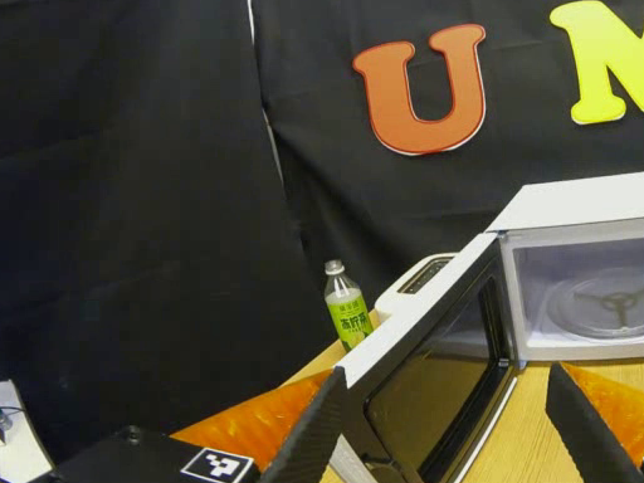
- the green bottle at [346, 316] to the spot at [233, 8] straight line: 851mm
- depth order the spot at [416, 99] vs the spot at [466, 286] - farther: the spot at [416, 99]
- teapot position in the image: not in frame
